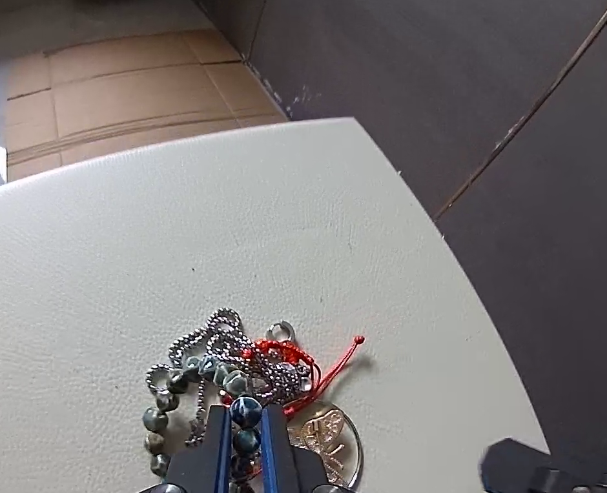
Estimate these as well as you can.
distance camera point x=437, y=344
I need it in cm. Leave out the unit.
20.5

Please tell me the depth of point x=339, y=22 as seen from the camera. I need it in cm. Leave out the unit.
74.0

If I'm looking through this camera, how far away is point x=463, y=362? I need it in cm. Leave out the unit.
20.4

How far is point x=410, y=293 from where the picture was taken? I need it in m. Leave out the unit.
0.217

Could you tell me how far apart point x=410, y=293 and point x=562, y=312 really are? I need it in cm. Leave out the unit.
42.6

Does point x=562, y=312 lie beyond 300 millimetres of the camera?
yes

